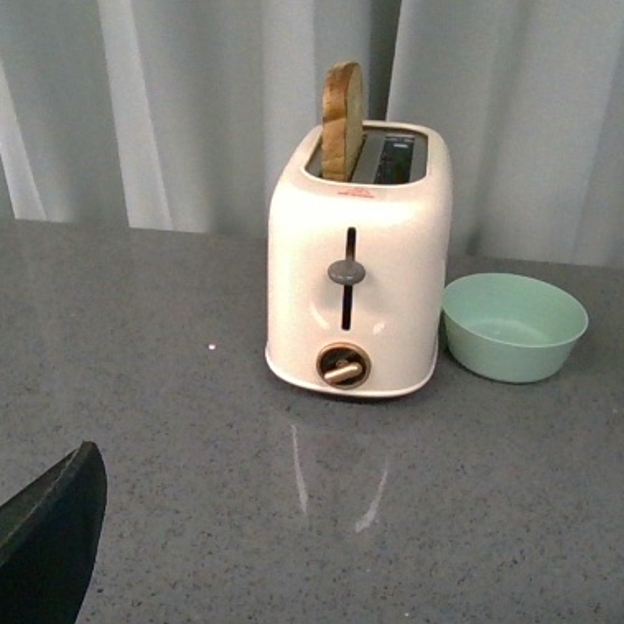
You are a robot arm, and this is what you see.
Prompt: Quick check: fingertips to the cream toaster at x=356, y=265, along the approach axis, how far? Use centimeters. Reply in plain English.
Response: Moving straight along its axis, the tool tip reaches the level of the cream toaster at x=356, y=265 after 31.1 centimeters.

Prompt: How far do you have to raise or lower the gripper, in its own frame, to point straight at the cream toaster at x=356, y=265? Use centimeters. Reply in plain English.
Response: The up/down move of the end effector in its own frame that lines it up with the cream toaster at x=356, y=265 is 10.6 centimeters down.

